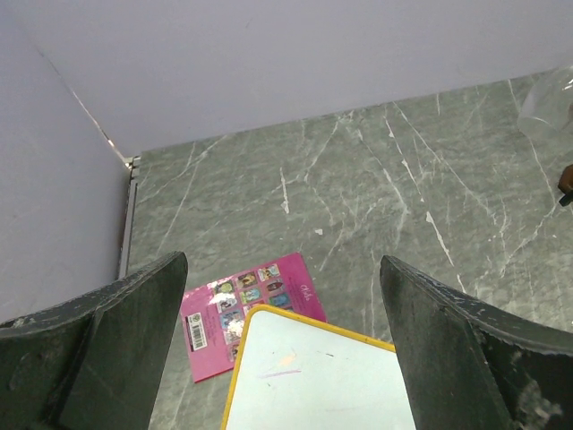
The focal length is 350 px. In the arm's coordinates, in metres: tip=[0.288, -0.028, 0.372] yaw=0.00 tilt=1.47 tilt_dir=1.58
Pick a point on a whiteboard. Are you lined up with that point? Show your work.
Whiteboard: pixel (303, 375)
Going straight down, the gripper lands at: (315, 373)
Error right in the picture ≈ -0.013 m
Error up in the picture ≈ -0.001 m
Picture right, in the arm's axes = (cos(yaw), sin(yaw)) = (cos(0.00), sin(0.00)) = (1.000, 0.000)
Picture up, in the arm's axes = (-sin(yaw), cos(yaw)) = (0.000, 1.000)
Move = error right × picture right + error up × picture up = -0.013 × (1.000, 0.000) + (-0.001) × (0.000, 1.000) = (-0.013, -0.001) m
New position = tip + move = (0.288, -0.028) + (-0.013, -0.001) = (0.275, -0.029) m
Length of the move = √((-0.013)² + (-0.001)²) = 0.013 m
Lined up (within 0.02 m)? 0.013 < 0.02, so yes
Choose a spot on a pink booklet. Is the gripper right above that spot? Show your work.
Pink booklet: pixel (216, 308)
Going straight down, the gripper lands at: (315, 373)
Error right in the picture ≈ -0.147 m
Error up in the picture ≈ 0.111 m
Picture right, in the arm's axes = (cos(yaw), sin(yaw)) = (cos(0.00), sin(0.00)) = (1.000, 0.000)
Picture up, in the arm's axes = (-sin(yaw), cos(yaw)) = (0.000, 1.000)
Move = error right × picture right + error up × picture up = -0.147 × (1.000, 0.000) + 0.111 × (0.000, 1.000) = (-0.147, 0.111) m
New position = tip + move = (0.288, -0.028) + (-0.147, 0.111) = (0.141, 0.083) m
Length of the move = √((-0.147)² + 0.111²) = 0.184 m
Lined up (within 0.02 m)? 0.184 ≥ 0.02, so no
